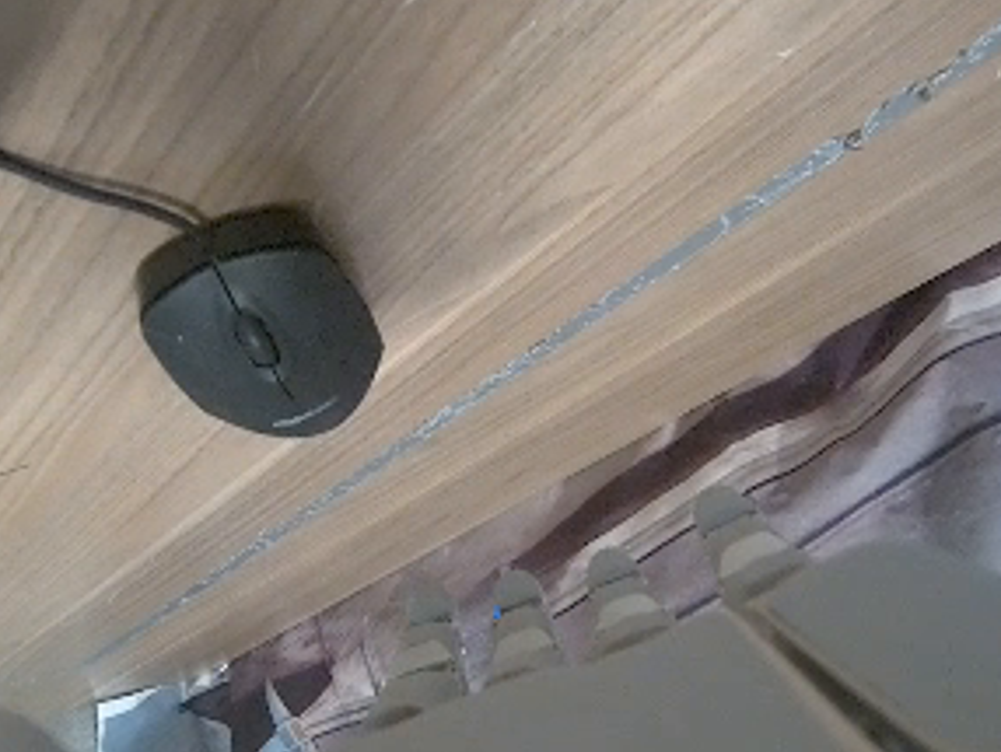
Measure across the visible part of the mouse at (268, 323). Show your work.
True size ≈ 5.5 cm
Edge pixels: (178, 383), (344, 273)
Size in the image = √((344 - 178)² + (383 - 273)²) = 199 px
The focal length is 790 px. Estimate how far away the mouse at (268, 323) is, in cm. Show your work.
Depth = focal length × true size / size in the image = 790 × 5.5 / 199 = 21.8 cm
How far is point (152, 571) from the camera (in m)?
0.473
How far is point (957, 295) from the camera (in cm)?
49.4
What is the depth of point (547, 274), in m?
0.292
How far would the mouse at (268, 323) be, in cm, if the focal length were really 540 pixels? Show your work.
Depth = focal length × true size / size in the image = 540 × 5.5 / 199 = 14.9 cm
